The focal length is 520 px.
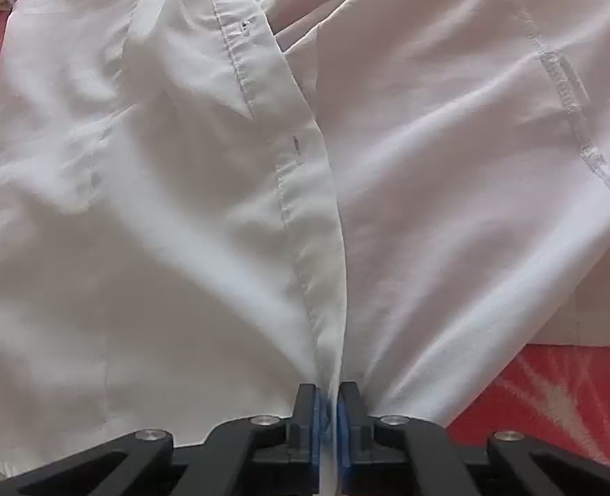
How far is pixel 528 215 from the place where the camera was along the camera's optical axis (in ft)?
0.497

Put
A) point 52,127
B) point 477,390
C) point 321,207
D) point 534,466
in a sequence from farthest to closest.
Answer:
point 52,127 > point 321,207 > point 477,390 > point 534,466

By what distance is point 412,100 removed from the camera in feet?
0.621

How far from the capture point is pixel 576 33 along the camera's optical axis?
177 millimetres

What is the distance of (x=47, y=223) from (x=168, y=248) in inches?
2.95

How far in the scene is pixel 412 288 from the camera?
0.155 m

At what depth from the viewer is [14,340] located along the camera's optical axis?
0.639 feet

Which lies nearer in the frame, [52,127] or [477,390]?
[477,390]

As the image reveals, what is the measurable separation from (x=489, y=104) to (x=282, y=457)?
141 mm

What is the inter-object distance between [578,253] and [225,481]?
117mm

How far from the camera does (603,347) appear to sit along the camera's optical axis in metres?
0.134

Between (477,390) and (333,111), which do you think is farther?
(333,111)

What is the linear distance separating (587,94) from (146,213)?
17.4 cm

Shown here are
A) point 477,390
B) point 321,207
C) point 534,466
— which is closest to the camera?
point 534,466

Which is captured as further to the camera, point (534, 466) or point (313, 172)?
point (313, 172)

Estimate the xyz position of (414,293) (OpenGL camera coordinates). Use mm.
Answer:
(33, -13, -154)

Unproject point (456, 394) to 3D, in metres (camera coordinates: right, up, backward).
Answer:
(0.042, -0.040, -0.136)

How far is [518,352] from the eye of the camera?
0.137 meters

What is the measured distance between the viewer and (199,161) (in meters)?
0.210

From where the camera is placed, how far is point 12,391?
0.187m

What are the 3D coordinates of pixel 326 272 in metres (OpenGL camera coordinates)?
(0.007, -0.008, -0.168)

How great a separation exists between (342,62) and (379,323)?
0.115 m

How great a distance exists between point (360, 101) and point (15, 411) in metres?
0.186
